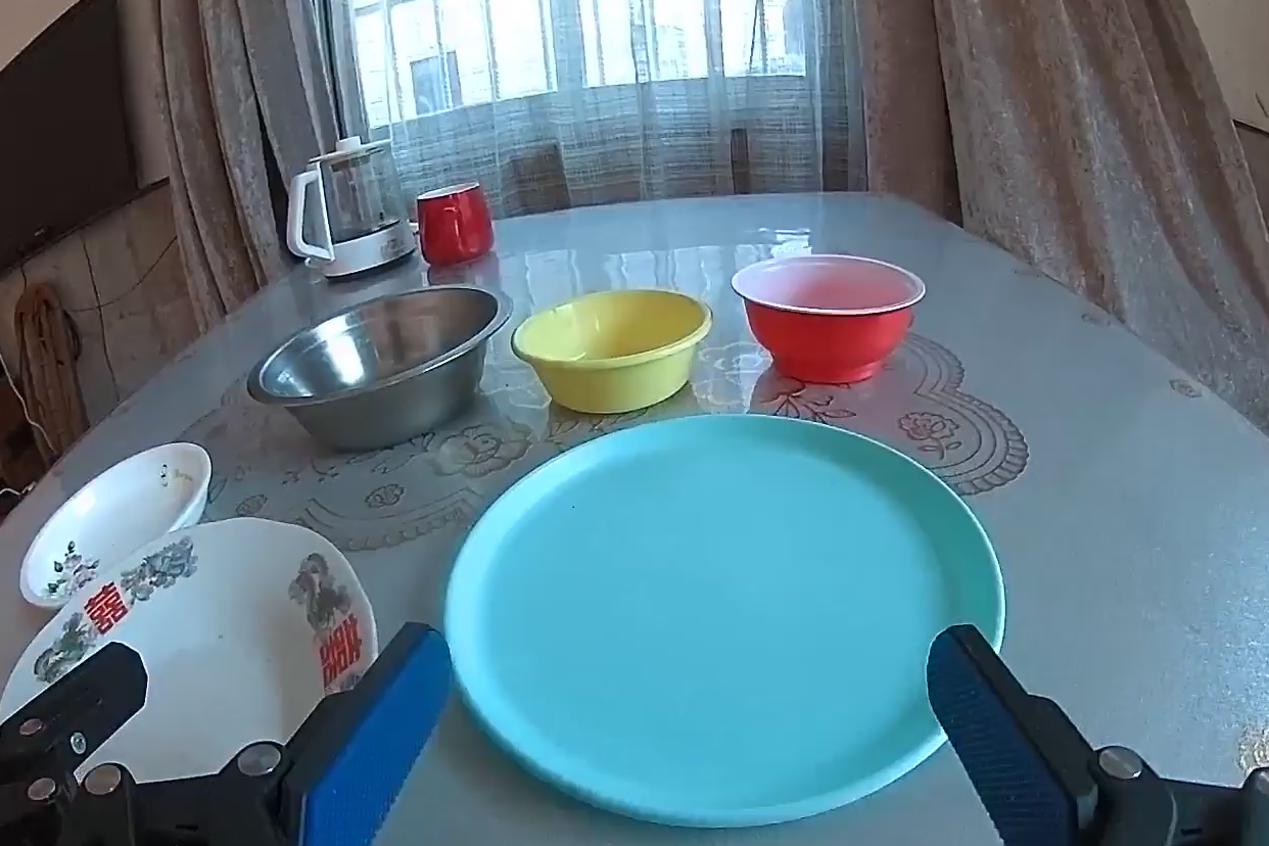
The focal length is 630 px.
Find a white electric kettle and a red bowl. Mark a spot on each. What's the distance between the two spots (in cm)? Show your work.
White electric kettle: at (349, 209), depth ≈ 67.7 cm
Red bowl: at (830, 327), depth ≈ 32.6 cm
Offset in the image plane ≈ 56.1 cm
Depth offset = 67.7 − 32.6 = 35.1 cm
Total distance = √(offset in the image plane² + depth offset²) = √(56.1² + 35.1²) = 66.2 cm
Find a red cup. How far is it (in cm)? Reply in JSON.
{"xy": [454, 222], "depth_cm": 65.2}
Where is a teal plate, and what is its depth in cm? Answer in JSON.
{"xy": [722, 613], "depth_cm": 22.1}
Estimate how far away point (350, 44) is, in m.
0.94
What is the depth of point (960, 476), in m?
0.28
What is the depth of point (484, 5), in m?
0.99
